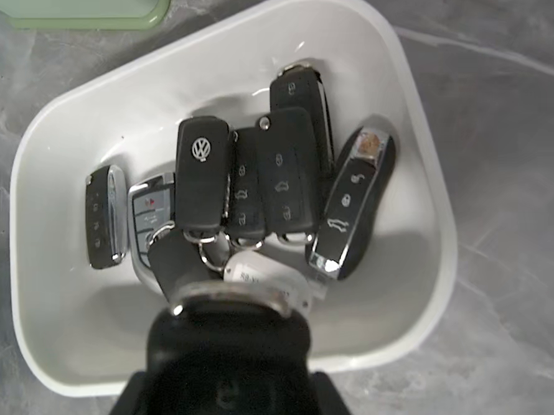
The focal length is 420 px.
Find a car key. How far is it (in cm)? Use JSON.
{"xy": [371, 149], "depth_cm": 22.3}
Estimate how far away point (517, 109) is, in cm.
21.2
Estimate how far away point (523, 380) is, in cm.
19.3
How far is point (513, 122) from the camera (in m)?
0.212
